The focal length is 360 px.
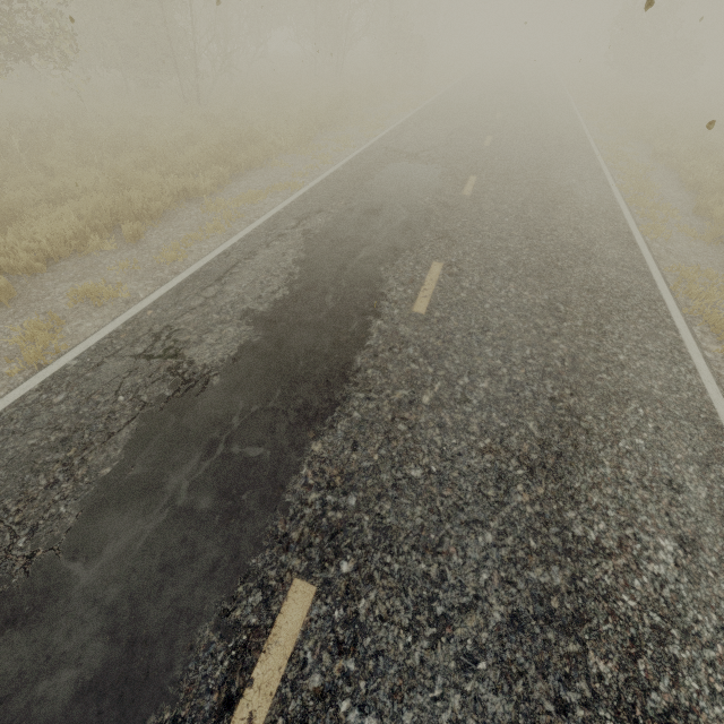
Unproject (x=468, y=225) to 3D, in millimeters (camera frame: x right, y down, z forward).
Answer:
(2111, -2692, 7148)

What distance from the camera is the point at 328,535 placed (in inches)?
110

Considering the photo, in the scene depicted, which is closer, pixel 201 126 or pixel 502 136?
pixel 201 126

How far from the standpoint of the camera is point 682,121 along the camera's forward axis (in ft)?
53.9

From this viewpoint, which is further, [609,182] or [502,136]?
[502,136]

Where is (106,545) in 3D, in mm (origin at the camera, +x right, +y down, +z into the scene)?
(-1892, 1364, 2686)

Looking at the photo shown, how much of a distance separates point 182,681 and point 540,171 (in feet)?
40.5

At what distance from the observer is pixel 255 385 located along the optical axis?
153 inches

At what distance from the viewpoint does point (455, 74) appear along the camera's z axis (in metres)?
29.7

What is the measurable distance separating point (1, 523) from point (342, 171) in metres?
9.52

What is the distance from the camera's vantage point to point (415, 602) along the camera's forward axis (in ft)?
8.23

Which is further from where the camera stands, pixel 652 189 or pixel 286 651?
pixel 652 189

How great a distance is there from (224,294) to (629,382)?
17.5ft

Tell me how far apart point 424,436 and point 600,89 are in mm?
30690

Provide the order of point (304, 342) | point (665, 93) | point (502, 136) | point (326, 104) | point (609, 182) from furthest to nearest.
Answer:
point (665, 93) → point (326, 104) → point (502, 136) → point (609, 182) → point (304, 342)

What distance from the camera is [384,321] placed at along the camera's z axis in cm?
478

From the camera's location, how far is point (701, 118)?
1738cm

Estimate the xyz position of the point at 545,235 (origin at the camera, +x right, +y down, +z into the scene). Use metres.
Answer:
(3.58, -2.45, 7.04)

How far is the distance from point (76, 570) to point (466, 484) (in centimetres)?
302

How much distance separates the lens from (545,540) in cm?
287

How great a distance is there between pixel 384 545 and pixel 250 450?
1.43m

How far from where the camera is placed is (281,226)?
693cm

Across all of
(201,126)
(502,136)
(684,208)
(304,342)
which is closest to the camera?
(304,342)
